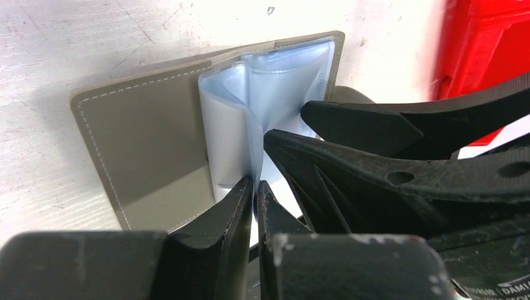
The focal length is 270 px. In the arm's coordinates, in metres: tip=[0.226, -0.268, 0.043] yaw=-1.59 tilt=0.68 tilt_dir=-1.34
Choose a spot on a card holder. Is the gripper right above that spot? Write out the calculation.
Card holder: pixel (256, 90)
Where the gripper would land: (238, 167)
Offset right in the image ≈ 0.022 m
Offset up in the image ≈ 0.037 m
Image right, in the arm's axes = (cos(yaw), sin(yaw)) = (cos(-1.59), sin(-1.59)) = (-0.019, -1.000)
Image up, in the arm's axes = (-sin(yaw), cos(yaw)) = (1.000, -0.019)
Move = offset right × image right + offset up × image up = 0.022 × (-0.019, -1.000) + 0.037 × (1.000, -0.019) = (0.037, -0.023) m
New position = tip + move = (0.226, -0.268) + (0.037, -0.023) = (0.263, -0.291) m
Distance to move = √(0.037² + (-0.023)²) = 0.044 m
Lined up (within 0.02 m)? 0.044 ≥ 0.02, so no
